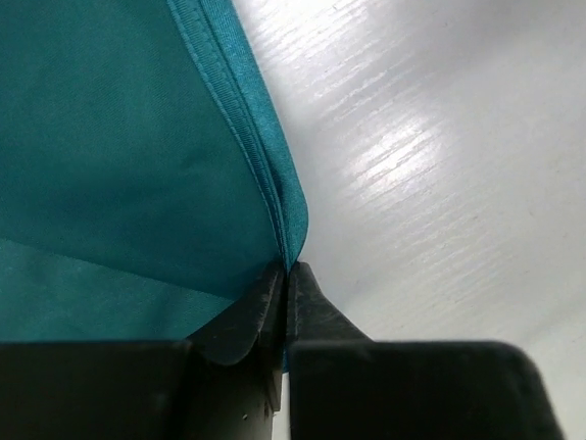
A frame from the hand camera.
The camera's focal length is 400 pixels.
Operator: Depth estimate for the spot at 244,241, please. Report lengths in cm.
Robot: The spot at 244,241 sits about 14 cm away.
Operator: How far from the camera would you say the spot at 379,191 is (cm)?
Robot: 15 cm or so.
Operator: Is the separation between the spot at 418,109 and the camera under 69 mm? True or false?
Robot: false
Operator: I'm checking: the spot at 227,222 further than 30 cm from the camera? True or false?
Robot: false
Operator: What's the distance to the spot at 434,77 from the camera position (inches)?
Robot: Roughly 5 in.
